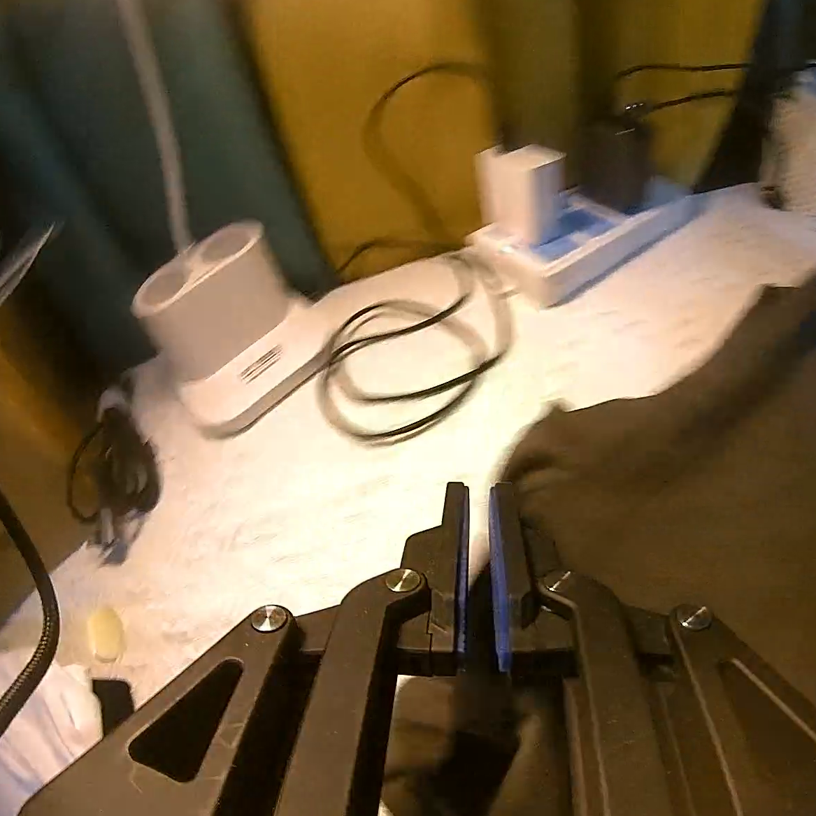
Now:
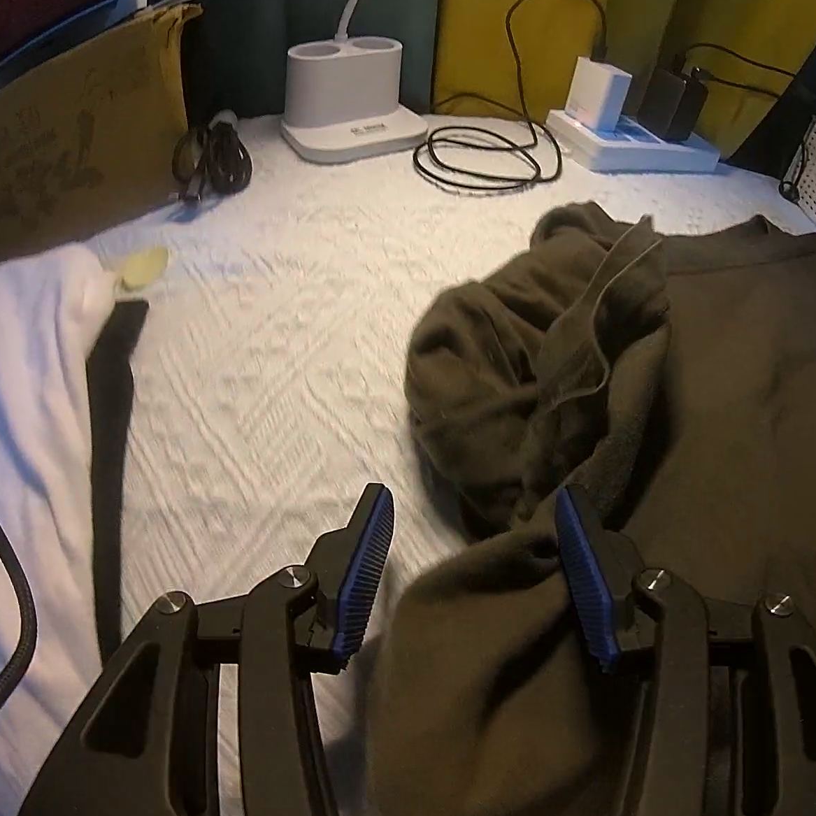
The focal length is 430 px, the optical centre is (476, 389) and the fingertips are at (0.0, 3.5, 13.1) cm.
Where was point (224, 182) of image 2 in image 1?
[135, 496]
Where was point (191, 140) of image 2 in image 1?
[78, 467]
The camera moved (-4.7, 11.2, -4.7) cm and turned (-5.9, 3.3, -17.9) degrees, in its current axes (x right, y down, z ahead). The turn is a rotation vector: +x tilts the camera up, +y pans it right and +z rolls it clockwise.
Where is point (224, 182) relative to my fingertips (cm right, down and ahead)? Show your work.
Same point in image 1: (135, 496)
Lens distortion: too large to triangulate
Depth by eye: about 21.4 cm
Right of the camera: about -15.9 cm
Down from the camera: about -13.1 cm
From the fingertips = (right, down, depth) - fingertips = (-15.9, -13.1, 21.4) - (0.0, 3.5, 13.1) = (-15.9, -16.6, 8.3) cm
Would closing now pinch that exact spot? no
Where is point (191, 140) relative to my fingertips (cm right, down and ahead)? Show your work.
Same point in image 1: (78, 467)
Lens distortion: too large to triangulate
Depth by eye: about 18.5 cm
Right of the camera: about -17.4 cm
Down from the camera: about -15.1 cm
From the fingertips = (right, down, depth) - fingertips = (-17.4, -15.1, 18.5) - (0.0, 3.5, 13.1) = (-17.4, -18.6, 5.4) cm
Would closing now pinch that exact spot? no
